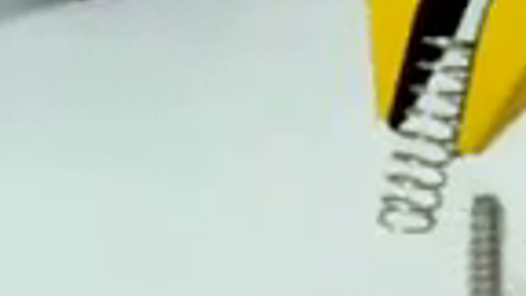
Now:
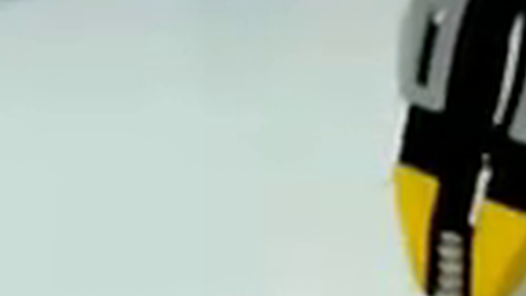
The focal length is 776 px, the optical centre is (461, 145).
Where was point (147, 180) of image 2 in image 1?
[24, 257]
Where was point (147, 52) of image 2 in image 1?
[19, 110]
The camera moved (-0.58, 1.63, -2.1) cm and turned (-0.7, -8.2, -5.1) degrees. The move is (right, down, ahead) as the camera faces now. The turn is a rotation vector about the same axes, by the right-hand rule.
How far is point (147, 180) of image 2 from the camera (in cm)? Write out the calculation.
Same point in image 1: (24, 257)
Lens distortion: too large to triangulate
Estimated depth ≈ 43.1 cm
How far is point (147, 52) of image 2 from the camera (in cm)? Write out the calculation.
Same point in image 1: (19, 110)
Lens distortion: too large to triangulate
Estimated depth ≈ 69.8 cm
